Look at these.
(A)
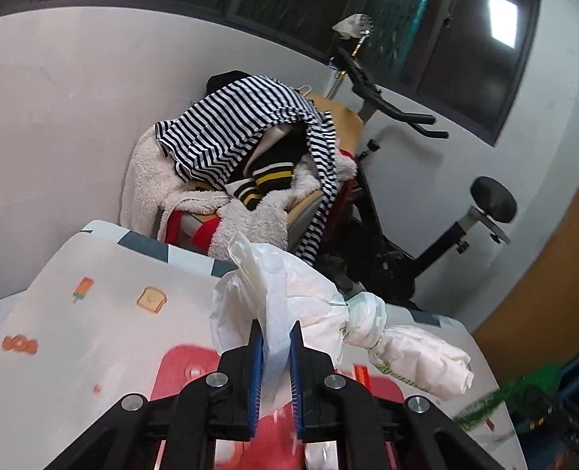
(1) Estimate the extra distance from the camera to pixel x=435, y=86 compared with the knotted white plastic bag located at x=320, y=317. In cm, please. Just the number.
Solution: 99.2
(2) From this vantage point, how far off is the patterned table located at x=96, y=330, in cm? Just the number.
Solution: 29.3
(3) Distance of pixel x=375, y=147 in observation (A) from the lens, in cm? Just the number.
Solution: 103.1
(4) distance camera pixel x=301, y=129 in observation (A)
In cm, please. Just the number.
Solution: 70.7
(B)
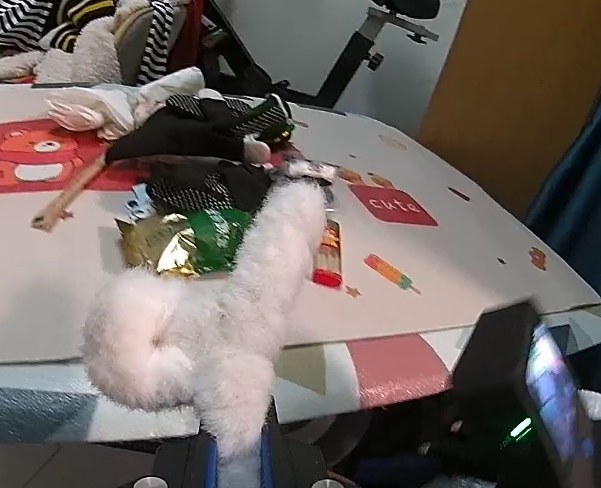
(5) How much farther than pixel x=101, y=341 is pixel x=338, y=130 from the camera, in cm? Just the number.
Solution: 56.5
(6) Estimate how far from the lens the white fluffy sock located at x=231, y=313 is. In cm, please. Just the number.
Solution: 10.4
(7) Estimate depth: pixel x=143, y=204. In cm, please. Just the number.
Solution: 33.0
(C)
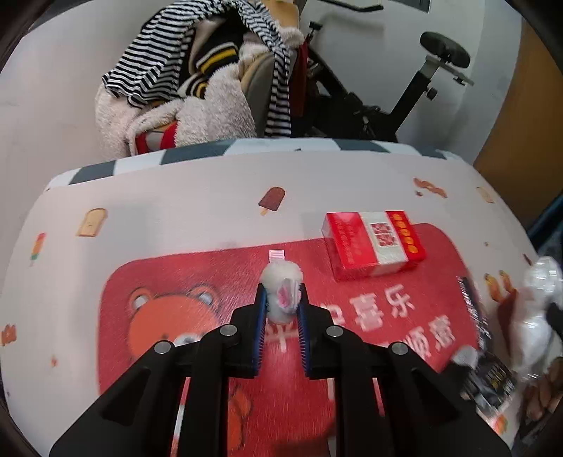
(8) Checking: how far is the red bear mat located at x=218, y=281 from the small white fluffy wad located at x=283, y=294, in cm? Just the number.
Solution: 7.7
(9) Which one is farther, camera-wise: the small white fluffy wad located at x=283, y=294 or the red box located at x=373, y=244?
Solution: red box
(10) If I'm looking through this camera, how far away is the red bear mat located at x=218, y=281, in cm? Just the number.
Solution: 16.5
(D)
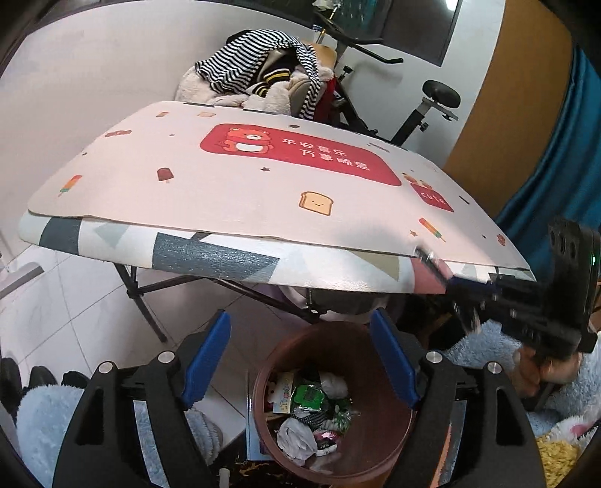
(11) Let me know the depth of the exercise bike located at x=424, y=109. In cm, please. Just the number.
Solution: 85.9
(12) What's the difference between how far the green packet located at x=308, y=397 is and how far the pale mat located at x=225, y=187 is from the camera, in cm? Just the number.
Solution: 6.9
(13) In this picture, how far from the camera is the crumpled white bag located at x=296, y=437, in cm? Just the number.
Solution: 28.2
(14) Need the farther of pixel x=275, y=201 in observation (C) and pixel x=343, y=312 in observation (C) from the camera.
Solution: pixel x=275, y=201 in observation (C)
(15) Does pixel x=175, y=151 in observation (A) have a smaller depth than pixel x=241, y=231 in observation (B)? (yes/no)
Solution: No.
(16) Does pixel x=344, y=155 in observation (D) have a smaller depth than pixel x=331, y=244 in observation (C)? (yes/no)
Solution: No.
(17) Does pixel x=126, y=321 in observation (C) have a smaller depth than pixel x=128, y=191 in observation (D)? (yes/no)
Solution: Yes.
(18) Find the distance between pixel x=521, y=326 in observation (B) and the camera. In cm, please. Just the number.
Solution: 15.7
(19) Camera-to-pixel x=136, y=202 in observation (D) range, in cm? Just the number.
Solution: 21.1
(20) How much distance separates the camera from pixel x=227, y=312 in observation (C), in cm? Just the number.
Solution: 15.1
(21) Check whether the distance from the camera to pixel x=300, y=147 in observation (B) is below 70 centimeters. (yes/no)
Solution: Yes.
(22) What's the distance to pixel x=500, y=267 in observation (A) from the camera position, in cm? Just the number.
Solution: 97.0
